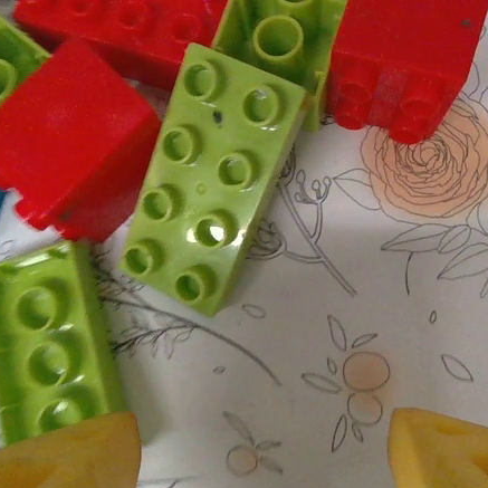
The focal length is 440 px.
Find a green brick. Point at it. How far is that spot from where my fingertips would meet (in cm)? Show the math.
Where the fingertips would meet: at (264, 433), depth ≈ 9.3 cm
Green brick: at (235, 116), depth ≈ 10.5 cm
Ahead = object depth − fingertip depth = 10.5 − 9.3 = 1.2 cm
Right of the fingertips ≈ -0.7 cm
Down from the fingertips ≈ -7.2 cm
Straight-line distance = √(ahead² + right² + down²) = √(1.2² + (-0.7)² + (-7.2)²) = 7.3 cm
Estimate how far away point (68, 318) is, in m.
0.12
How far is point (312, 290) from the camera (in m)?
0.12
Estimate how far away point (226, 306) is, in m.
0.13
